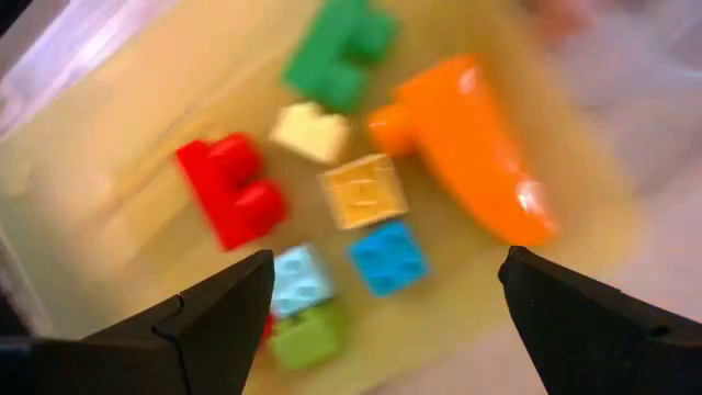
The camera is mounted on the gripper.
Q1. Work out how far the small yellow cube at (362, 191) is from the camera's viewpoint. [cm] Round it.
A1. Around 18 centimeters.

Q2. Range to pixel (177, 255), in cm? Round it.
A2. Close to 23 centimeters.

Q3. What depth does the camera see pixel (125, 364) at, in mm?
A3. Maybe 48 millimeters.

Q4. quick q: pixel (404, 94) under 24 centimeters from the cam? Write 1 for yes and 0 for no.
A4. 1

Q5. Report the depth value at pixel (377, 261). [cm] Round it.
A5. About 19 centimeters.

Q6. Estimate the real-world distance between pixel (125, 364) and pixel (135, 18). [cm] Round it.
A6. Somewhere around 26 centimeters.

